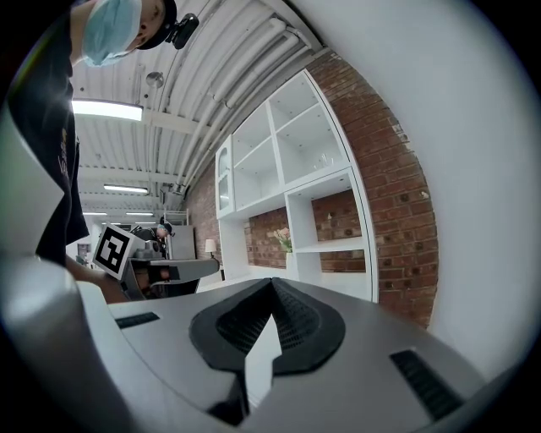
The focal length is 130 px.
[INFO] relative depth the surface at (241,241) wrt the surface at (372,269): 0.83 meters
[INFO] relative depth the surface at (170,159) wrt the surface at (219,139): 0.64 meters
[INFO] relative depth the surface at (224,248) wrt the surface at (345,155): 0.63 meters
